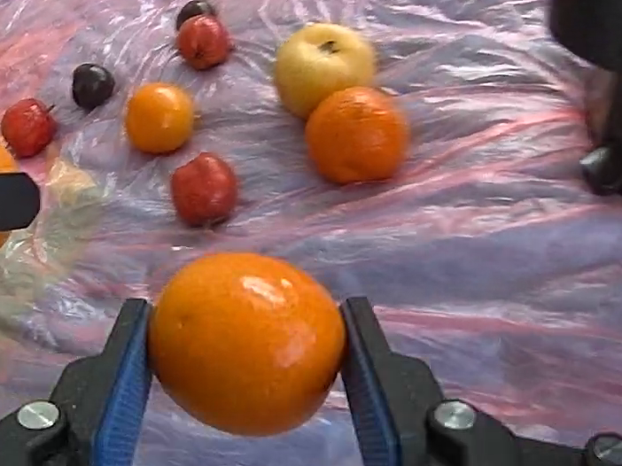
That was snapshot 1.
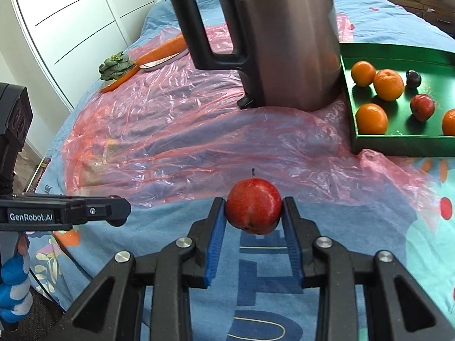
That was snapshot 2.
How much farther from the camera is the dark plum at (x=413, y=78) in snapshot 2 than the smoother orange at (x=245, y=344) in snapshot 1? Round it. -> 0.13 m
